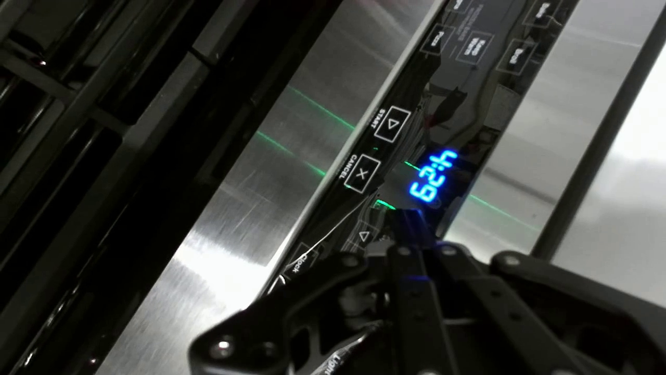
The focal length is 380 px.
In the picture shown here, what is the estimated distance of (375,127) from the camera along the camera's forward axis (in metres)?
0.200

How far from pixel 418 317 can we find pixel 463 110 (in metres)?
0.127

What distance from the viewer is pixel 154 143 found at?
0.893ft

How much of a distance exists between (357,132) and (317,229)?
0.182ft

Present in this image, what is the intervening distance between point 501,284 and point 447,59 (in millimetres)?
135

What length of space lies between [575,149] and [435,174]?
0.190 ft

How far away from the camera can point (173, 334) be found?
20.1cm

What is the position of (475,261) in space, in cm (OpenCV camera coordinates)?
(4.5, 2.3, 12.3)

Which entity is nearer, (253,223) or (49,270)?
(253,223)

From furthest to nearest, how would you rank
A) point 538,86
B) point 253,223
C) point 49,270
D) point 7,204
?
point 49,270 > point 7,204 > point 253,223 > point 538,86

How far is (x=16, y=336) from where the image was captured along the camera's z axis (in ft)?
0.838

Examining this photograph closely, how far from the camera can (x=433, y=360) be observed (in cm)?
7.3

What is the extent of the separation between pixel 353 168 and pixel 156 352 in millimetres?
141

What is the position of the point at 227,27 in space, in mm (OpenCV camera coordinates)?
(-78, -117, 276)

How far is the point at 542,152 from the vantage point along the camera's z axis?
166mm

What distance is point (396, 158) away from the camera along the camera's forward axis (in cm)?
19.0

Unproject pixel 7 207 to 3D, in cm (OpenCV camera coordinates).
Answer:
(-19.5, 1.0, 22.8)

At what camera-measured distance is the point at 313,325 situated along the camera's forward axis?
4.11 inches

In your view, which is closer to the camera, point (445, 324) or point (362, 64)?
point (445, 324)

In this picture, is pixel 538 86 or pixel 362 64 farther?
pixel 362 64

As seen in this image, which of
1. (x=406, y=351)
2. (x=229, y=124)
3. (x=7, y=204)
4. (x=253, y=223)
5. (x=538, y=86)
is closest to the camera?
(x=406, y=351)

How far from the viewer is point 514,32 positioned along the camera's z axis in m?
0.190
